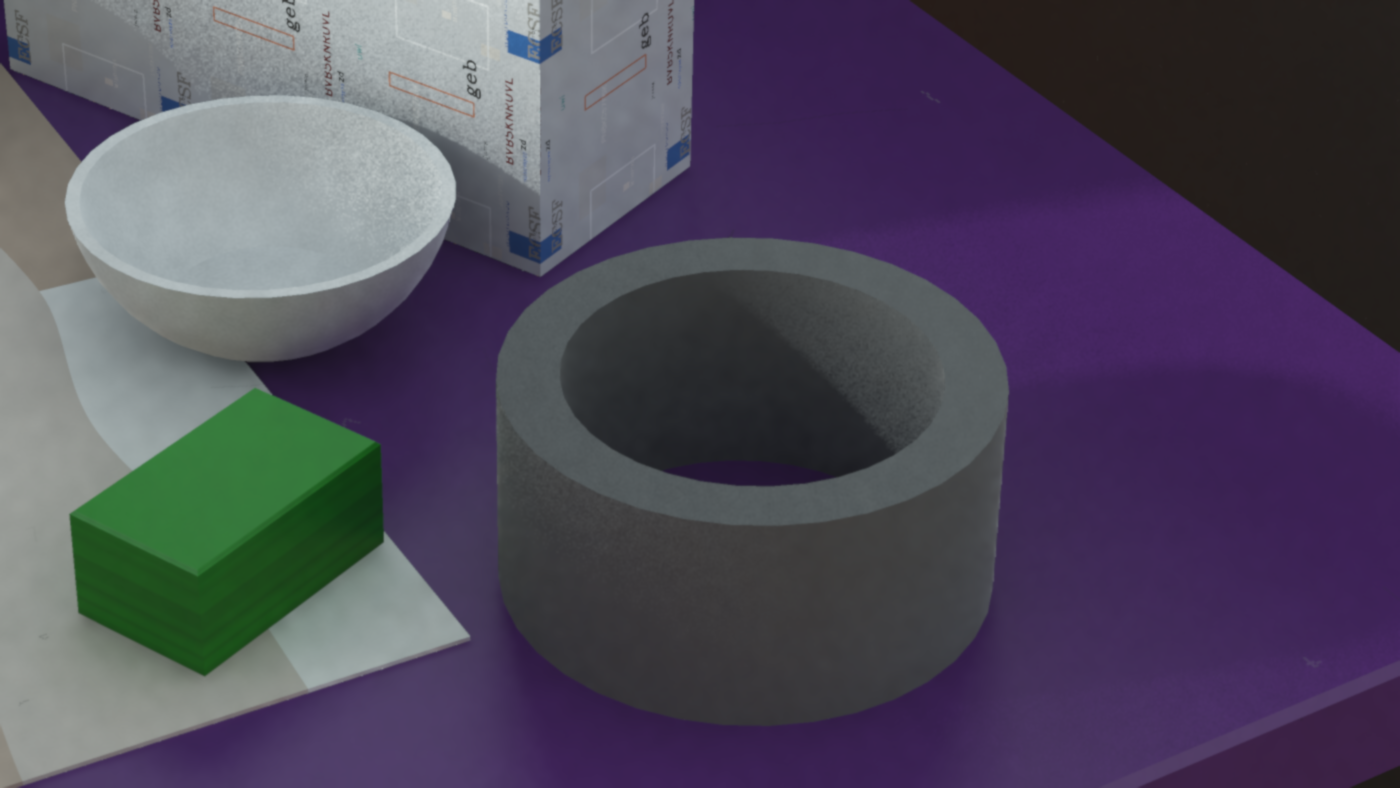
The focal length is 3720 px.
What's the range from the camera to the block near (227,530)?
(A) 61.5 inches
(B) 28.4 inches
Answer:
B
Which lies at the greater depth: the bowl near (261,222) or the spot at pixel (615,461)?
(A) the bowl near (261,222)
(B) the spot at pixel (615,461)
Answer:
A
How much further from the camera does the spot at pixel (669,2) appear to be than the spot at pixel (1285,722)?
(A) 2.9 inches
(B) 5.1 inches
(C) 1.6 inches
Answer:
B
